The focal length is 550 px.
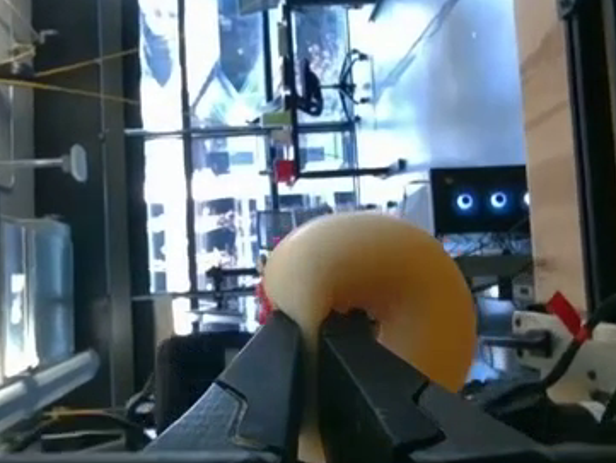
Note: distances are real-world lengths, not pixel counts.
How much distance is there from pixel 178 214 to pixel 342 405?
465.5 cm

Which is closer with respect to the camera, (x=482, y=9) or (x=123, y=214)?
(x=482, y=9)

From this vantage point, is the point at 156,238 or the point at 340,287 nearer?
the point at 340,287

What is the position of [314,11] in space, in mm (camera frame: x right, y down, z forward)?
(47, -1917, 4902)

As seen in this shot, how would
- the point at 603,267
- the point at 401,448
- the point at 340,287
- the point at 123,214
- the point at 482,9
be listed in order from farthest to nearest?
the point at 123,214 → the point at 482,9 → the point at 603,267 → the point at 340,287 → the point at 401,448

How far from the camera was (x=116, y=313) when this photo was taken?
4.435m

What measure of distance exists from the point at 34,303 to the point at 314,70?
2.950 m

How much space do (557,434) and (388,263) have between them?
0.327 metres

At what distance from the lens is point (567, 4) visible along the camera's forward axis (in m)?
0.453

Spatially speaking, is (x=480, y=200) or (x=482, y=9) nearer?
(x=480, y=200)

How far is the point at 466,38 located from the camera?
290.9cm

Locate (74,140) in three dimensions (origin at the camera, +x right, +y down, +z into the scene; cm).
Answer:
(-201.7, -77.9, 464.1)

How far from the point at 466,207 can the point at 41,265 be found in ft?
11.020

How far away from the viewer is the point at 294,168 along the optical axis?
439.9 cm

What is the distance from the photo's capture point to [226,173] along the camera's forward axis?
463.2cm

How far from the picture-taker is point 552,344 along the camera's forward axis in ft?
1.658

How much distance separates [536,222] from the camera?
1.808ft

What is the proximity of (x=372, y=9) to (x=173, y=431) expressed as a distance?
16.892 ft

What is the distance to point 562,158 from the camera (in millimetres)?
497

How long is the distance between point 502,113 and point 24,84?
396.0 centimetres

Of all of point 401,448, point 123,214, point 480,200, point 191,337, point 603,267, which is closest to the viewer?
point 401,448

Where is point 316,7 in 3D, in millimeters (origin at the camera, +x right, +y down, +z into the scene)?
(61, -1936, 4877)

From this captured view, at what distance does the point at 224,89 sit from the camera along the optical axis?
4.689 metres
